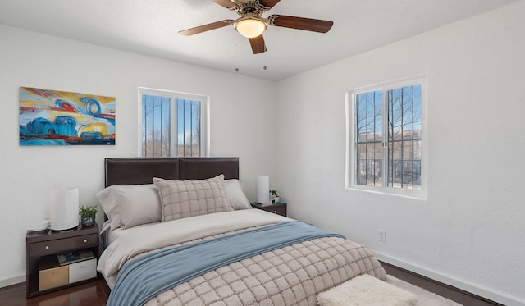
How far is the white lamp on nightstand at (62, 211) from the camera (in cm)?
255.3
